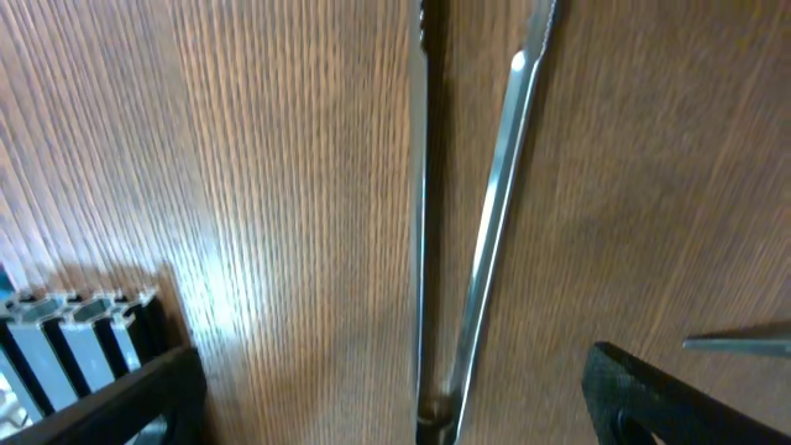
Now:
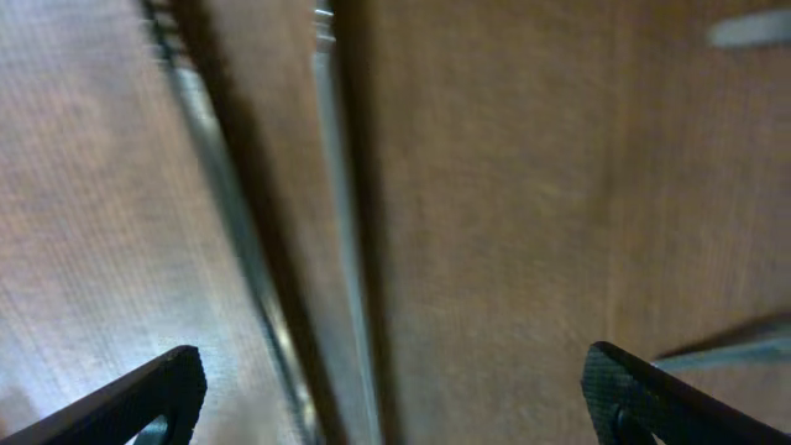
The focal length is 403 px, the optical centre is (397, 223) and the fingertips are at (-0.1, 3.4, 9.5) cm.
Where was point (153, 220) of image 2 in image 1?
[349, 157]
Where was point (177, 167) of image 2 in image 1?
[381, 120]
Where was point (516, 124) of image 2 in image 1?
[644, 139]
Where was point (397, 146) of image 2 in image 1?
[549, 137]
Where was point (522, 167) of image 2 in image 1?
[637, 171]
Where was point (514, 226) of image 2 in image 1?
[615, 215]
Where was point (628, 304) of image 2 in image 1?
[681, 292]
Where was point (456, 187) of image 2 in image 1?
[584, 176]
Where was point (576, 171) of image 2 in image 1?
[676, 182]
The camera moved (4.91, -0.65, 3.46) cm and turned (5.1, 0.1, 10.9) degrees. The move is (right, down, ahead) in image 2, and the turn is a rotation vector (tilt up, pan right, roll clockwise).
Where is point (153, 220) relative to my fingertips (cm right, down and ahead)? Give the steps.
Match in image 1: (349, 157)
Lens distortion: small
Corrected for the turn = (349, 157) rotated by (-5.1, -0.1, -10.9) degrees = (341, 203)
Parallax in x = 341 - 153 = 188 px
Pixels from centre = 341 - 397 = -56 px
Depth = (focal length * move right - pixels from centre * move ahead) / parallax = (403 * 4.91 - (-56) * 3.46) / 188 = (1978.73 - (-193.76)) / 188 = 2172.49 / 188 = 11.6 cm
Right of the camera = (x - centre x) * depth / focal length = (153 - 397) * 11.6 / 403 = -7.0 cm
Down from the camera = (y - centre y) * depth / focal length = (220 - 223) * 11.6 / 403 = -0.1 cm
Offset = (right, down, depth) - fingertips = (-7.0, -0.1, 11.6) - (-0.1, 3.4, 9.5) = (-6.9, -3.5, 2.1) cm
Would closing now pinch that exact spot? no
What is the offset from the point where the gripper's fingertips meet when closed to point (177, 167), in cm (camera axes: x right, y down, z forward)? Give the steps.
Match in image 1: (381, 120)
Lens distortion: small
Corrected for the turn = (381, 120) rotated by (-5.1, -0.1, -10.9) degrees = (365, 162)
Parallax in x = 365 - 177 = 188 px
Pixels from centre = 365 - 397 = -32 px
Depth = (focal length * move right - pixels from centre * move ahead) / parallax = (403 * 4.91 - (-32) * 3.46) / 188 = (1978.73 - (-110.72)) / 188 = 2089.45 / 188 = 11.1 cm
Right of the camera = (x - centre x) * depth / focal length = (177 - 397) * 11.1 / 403 = -6.1 cm
Down from the camera = (y - centre y) * depth / focal length = (167 - 223) * 11.1 / 403 = -1.5 cm
Offset = (right, down, depth) - fingertips = (-6.1, -1.5, 11.1) - (-0.1, 3.4, 9.5) = (-6.0, -4.9, 1.6) cm
Would closing now pinch that exact spot? no
